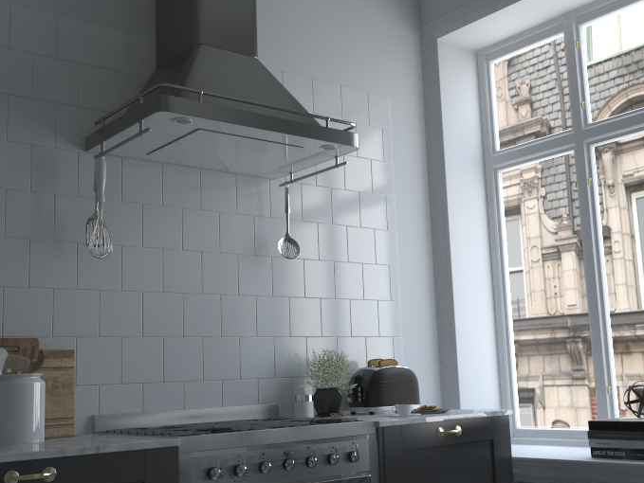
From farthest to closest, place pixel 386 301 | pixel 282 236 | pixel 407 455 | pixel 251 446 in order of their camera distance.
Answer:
pixel 386 301 > pixel 282 236 > pixel 407 455 > pixel 251 446

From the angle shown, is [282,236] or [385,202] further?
[385,202]

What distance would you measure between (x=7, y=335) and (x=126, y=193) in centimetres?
67

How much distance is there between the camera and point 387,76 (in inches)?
162

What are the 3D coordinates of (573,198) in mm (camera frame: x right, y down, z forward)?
(1189, -204, 3941)

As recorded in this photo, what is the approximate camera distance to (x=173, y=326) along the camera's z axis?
10.5 feet

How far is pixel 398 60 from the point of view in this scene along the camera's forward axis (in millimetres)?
4187

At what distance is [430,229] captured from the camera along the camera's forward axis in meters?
4.14

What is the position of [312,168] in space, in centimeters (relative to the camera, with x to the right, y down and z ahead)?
(-4, -33, 373)

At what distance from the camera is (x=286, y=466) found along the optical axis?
2.67 metres

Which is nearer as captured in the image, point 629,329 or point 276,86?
point 276,86

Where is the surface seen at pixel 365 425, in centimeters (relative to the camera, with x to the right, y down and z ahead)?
(15, 64, 291)

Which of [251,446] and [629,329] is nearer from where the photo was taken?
[251,446]

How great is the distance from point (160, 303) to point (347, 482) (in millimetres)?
965

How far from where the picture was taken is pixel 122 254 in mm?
3106

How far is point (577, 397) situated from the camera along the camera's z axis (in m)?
3.85

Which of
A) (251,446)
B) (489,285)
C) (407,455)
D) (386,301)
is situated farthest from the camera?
(489,285)

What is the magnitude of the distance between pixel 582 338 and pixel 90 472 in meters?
2.41

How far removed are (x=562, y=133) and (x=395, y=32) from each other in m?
0.97

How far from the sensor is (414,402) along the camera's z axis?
11.7ft

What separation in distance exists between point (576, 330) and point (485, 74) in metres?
1.43

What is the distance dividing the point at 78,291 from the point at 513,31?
2.51 m

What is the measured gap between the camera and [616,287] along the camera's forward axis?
3.73m
